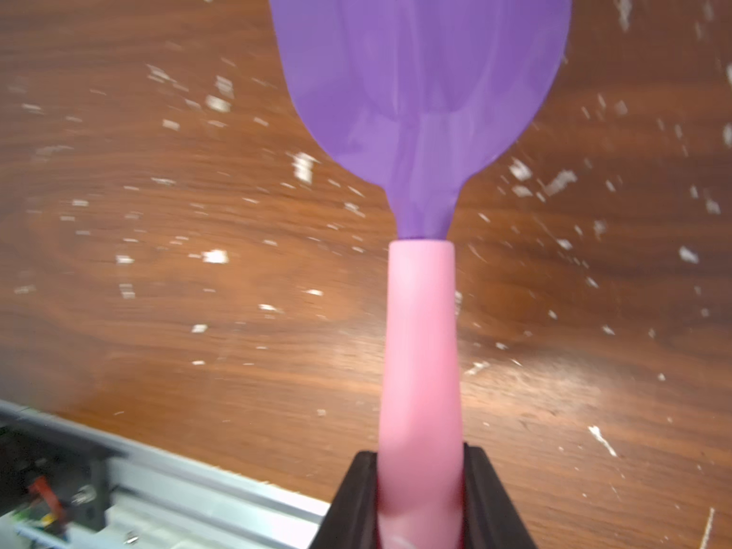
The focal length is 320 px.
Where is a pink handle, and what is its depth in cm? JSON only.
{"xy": [420, 432], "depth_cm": 7.3}
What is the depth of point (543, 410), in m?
0.166
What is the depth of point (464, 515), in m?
0.074
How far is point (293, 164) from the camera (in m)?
0.196
